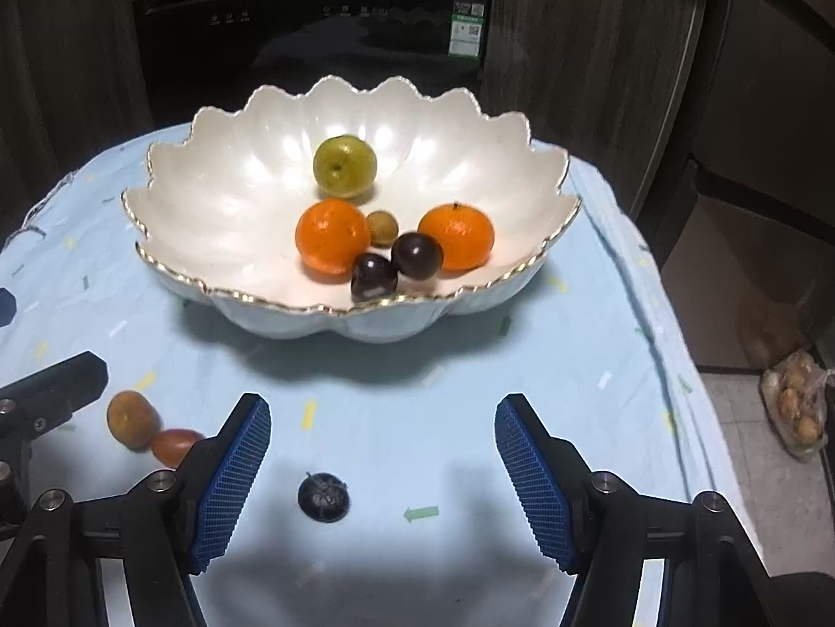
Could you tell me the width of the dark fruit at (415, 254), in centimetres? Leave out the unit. 2.8
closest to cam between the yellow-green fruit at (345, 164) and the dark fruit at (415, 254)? dark fruit
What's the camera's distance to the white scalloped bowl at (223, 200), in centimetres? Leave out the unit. 29.3
